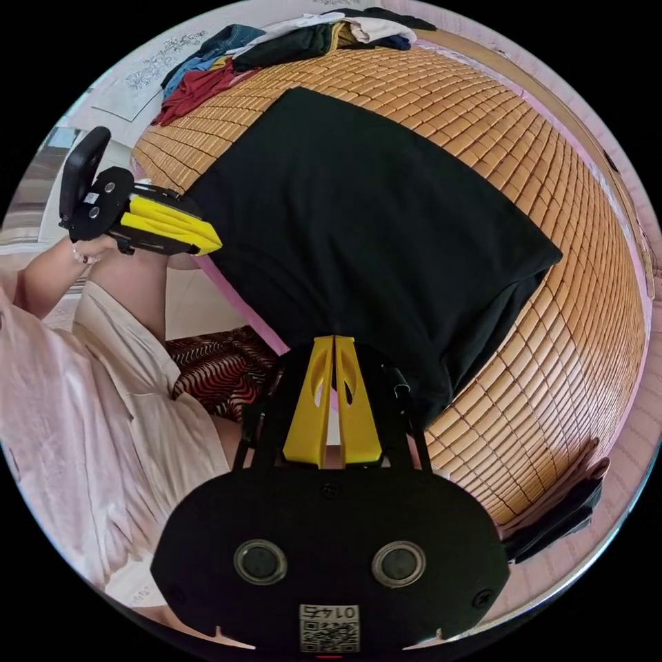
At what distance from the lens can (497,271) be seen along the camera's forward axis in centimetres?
16.8

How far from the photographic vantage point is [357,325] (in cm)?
20.8

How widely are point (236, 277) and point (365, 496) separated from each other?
252mm

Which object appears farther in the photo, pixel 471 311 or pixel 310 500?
pixel 471 311

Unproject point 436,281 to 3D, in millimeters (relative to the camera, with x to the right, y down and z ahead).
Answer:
(112, -61, 186)

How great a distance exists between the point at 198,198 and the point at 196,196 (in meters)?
0.010

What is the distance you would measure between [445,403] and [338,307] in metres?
0.172

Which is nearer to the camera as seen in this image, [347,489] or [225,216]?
[347,489]

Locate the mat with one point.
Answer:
(551, 358)

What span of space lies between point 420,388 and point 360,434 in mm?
170

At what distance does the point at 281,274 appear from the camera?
0.208m

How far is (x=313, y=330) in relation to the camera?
21.5 cm

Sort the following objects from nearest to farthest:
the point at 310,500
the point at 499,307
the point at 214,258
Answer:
the point at 310,500 → the point at 499,307 → the point at 214,258

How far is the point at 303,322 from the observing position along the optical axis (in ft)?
0.710

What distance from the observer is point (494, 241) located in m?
0.163

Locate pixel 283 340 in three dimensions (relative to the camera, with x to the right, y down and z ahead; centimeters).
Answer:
(-5.9, 0.4, 22.7)

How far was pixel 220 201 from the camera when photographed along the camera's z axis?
20.2cm

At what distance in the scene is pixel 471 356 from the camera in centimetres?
18.6
